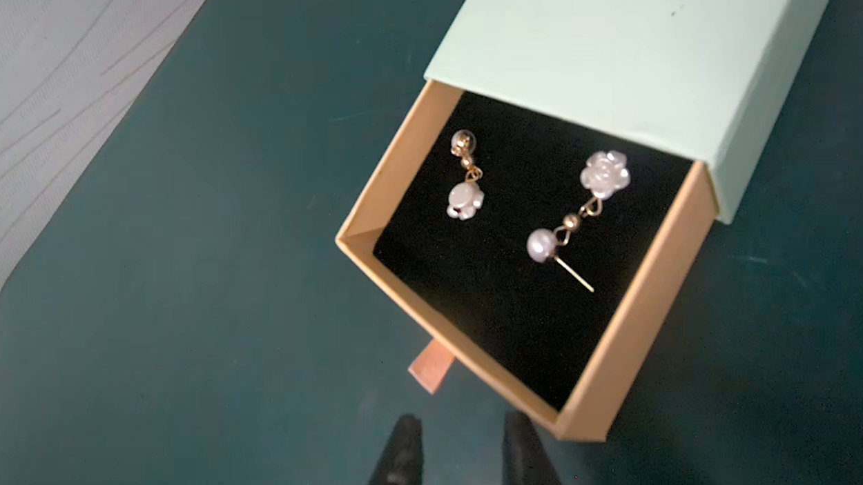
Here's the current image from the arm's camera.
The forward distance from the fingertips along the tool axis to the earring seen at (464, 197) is 6.5 cm.
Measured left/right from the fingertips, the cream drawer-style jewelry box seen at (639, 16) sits 4.5 cm to the right.
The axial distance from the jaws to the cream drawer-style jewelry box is 6.3 cm.
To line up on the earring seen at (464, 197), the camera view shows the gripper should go up.
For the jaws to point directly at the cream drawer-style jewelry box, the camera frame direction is up.
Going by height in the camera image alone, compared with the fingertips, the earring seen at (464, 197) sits higher.
